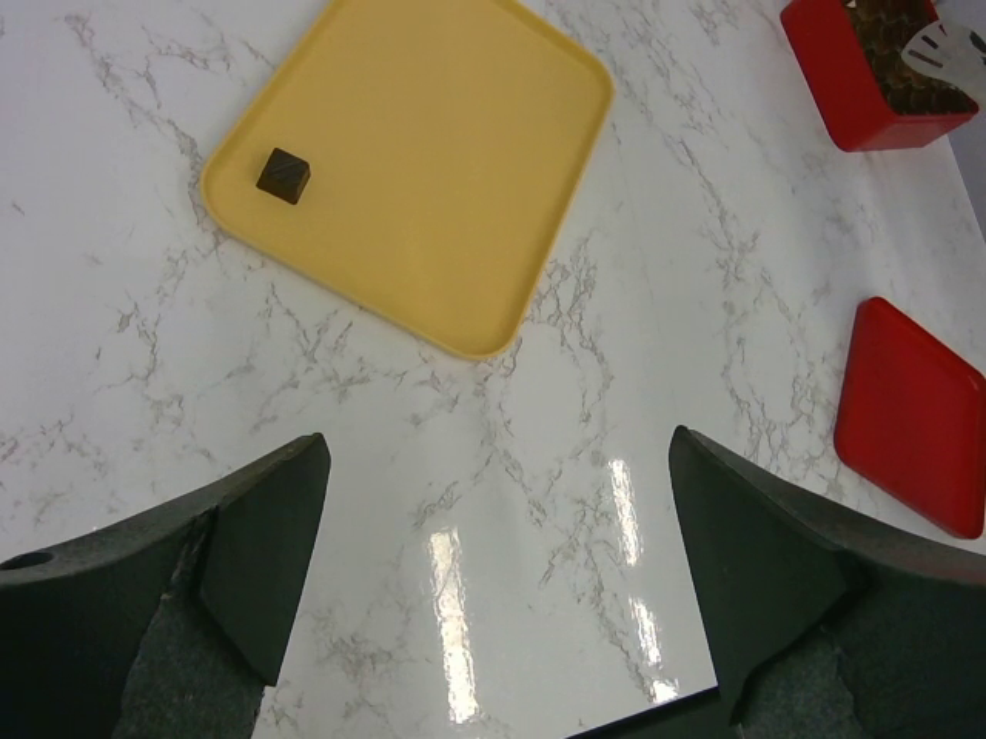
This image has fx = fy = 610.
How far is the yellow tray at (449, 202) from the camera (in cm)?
42.5
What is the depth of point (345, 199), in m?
0.40
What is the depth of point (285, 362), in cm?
36.2
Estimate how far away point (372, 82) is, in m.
0.43
